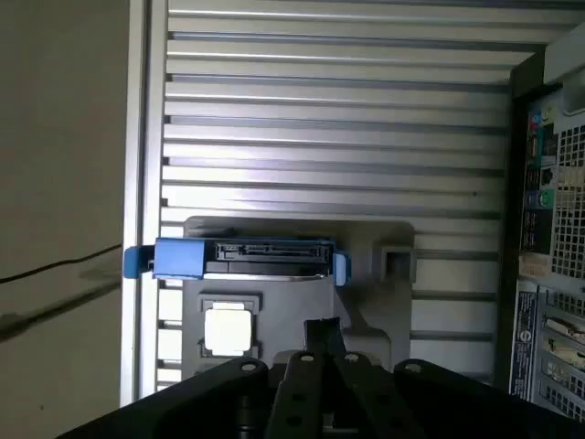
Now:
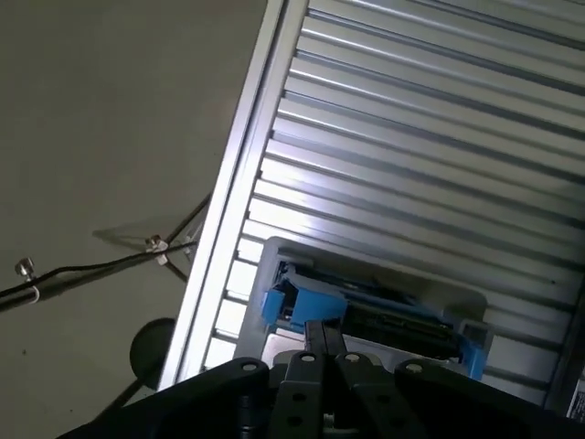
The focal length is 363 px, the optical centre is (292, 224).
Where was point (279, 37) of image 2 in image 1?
[152, 22]
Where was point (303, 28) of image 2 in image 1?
[170, 9]
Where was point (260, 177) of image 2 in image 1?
[167, 163]
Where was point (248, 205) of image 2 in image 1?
[160, 193]
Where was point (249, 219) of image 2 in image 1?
[166, 206]
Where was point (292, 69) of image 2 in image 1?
[169, 51]
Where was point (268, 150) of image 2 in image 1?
[166, 135]
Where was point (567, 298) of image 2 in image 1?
[491, 205]
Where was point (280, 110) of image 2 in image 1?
[168, 94]
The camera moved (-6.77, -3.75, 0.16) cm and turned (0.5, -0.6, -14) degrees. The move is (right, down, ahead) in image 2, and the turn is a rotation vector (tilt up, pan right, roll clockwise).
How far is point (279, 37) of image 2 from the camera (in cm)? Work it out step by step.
Match in image 1: (152, 22)
Lens distortion: small
Without the rotation = (152, 22) rotated by (-0.5, 0.6, 14) degrees = (209, 0)
Parallax in x = 209 − 279 = -70 px
Pixels from centre = 209 − 292 = -83 px
Depth = (focal length × move right − pixels from centre × move ahead) ÷ parallax = (363 × (-6.77) − (-83) × 0.16) ÷ (-70) = (-2457.51 − (-13.28)) ÷ (-70) = -2444.23 ÷ (-70) = 34.9 cm
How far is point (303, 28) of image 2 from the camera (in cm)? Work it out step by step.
Match in image 1: (170, 9)
Lens distortion: small
Without the rotation = (170, 9) rotated by (-0.5, 0.6, 14) degrees = (230, -9)
Parallax in x = 230 − 303 = -73 px
Pixels from centre = 230 − 292 = -62 px
Depth = (focal length × move right − pixels from centre × move ahead) ÷ parallax = (363 × (-6.77) − (-62) × 0.16) ÷ (-73) = (-2457.51 − (-9.92)) ÷ (-73) = -2447.59 ÷ (-73) = 33.5 cm
